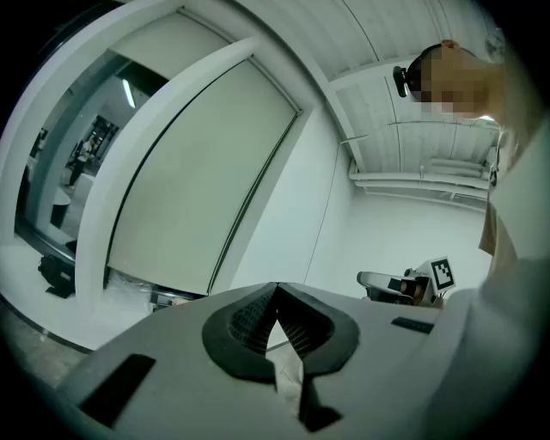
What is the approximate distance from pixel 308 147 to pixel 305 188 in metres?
0.375

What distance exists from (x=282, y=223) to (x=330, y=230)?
33.50 inches

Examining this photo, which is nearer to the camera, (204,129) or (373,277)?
(373,277)

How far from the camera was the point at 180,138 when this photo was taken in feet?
2.041

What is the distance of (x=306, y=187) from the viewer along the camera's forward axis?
1098mm

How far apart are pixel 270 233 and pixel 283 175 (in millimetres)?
423

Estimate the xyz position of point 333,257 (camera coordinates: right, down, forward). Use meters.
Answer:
(0.835, 0.540, 1.745)

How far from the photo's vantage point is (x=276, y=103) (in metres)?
0.991

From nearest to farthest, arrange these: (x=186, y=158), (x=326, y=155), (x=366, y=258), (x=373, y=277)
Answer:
(x=373, y=277) → (x=186, y=158) → (x=326, y=155) → (x=366, y=258)

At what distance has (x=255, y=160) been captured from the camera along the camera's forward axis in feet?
3.267

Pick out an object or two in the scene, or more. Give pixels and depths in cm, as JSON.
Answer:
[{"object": "blind", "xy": [198, 172], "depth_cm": 74.1}]

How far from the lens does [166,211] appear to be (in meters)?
0.654

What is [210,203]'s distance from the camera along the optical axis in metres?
0.832

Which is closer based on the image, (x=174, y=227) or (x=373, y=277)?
(x=373, y=277)

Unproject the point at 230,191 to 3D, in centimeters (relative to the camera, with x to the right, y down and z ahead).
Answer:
(-33.3, -21.3, 91.5)

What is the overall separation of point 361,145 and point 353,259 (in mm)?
1632

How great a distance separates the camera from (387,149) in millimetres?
1323

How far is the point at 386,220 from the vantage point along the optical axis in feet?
5.062
